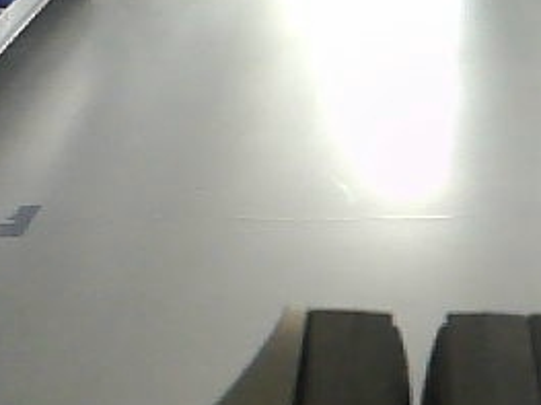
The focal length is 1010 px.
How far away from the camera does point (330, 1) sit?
339.9 centimetres

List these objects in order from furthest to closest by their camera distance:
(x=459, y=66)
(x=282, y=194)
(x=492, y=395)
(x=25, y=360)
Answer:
(x=459, y=66) > (x=282, y=194) > (x=25, y=360) > (x=492, y=395)

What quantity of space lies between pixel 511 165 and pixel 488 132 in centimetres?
17.8

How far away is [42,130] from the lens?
8.346 ft

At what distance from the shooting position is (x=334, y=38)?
3.05m

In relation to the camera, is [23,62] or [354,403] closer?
[354,403]

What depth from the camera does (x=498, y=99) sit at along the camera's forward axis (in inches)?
100.63

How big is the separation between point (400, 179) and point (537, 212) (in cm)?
32.1

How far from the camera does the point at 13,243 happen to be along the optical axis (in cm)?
204.9

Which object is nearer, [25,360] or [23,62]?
[25,360]

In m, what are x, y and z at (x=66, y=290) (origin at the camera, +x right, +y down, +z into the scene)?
(-0.359, 0.156, 1.884)

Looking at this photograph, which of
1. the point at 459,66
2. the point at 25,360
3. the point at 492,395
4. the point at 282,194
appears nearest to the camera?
the point at 492,395

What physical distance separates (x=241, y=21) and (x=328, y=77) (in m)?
0.58

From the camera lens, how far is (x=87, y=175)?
2298mm

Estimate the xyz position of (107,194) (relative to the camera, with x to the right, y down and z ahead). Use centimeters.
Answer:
(-34.1, -1.9, 221.8)

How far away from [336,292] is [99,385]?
0.44m

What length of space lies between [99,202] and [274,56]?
37.10 inches

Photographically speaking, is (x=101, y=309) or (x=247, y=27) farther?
(x=247, y=27)

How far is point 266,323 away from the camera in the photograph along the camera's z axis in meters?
1.75

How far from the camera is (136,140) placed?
245.9 cm

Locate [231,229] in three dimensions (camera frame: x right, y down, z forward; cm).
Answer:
(-7.6, 5.2, 204.1)

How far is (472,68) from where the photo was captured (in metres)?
2.77

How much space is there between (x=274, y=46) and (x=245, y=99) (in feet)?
1.37
